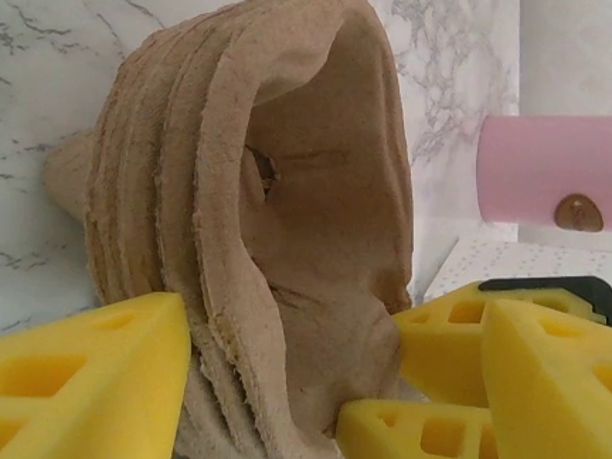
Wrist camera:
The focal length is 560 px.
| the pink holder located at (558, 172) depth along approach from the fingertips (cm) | 34 |
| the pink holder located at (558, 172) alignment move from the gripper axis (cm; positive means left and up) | -19, -18 |
